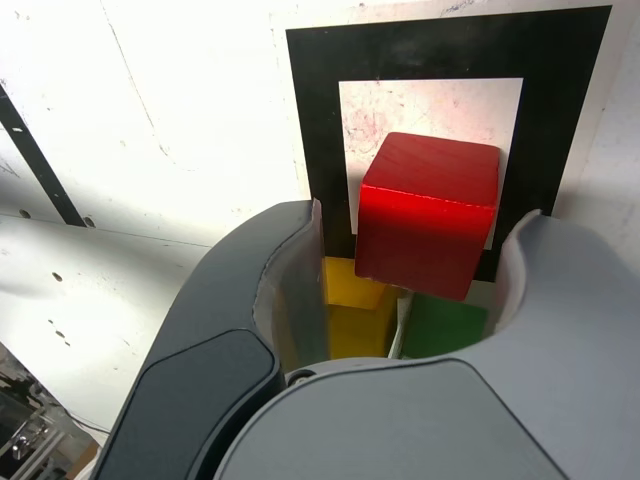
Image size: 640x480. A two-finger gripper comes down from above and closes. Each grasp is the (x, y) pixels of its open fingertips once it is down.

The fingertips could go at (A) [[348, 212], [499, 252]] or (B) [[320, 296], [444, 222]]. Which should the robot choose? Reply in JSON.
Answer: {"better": "A", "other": "finger_hits_object"}

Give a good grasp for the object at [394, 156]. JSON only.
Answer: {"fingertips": [[348, 184], [513, 215]]}

